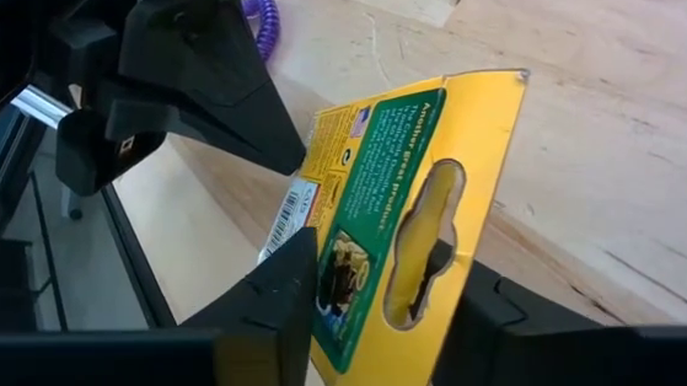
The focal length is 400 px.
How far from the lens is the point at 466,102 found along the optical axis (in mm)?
72

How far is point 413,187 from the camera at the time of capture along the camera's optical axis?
0.079 metres

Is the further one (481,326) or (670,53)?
(670,53)

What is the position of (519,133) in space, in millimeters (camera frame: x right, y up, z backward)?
(55, 19, -126)

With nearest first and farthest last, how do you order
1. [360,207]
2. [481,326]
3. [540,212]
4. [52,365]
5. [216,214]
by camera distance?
1. [52,365]
2. [481,326]
3. [360,207]
4. [540,212]
5. [216,214]

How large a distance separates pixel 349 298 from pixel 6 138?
558mm

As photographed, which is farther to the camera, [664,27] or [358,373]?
[664,27]

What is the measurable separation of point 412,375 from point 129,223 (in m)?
0.259

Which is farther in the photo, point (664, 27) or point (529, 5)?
point (529, 5)

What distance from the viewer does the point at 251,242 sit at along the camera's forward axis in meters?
0.189

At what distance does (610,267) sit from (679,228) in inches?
0.69

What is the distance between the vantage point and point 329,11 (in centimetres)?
19.3

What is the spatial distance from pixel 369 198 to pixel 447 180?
1.08 inches

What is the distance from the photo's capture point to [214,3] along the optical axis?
14.4 centimetres

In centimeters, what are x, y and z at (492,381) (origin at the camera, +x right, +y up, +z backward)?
(2.3, -2.9, -6.3)

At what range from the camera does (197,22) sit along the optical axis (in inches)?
5.56

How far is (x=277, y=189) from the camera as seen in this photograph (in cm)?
18.7

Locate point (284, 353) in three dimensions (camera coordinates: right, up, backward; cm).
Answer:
(-1.0, -2.6, -6.6)

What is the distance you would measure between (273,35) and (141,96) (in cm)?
8.6

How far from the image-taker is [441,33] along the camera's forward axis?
0.497ft

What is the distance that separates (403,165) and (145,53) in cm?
10.6

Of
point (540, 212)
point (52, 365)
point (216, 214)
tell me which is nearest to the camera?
point (52, 365)

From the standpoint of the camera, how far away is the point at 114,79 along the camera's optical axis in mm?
152
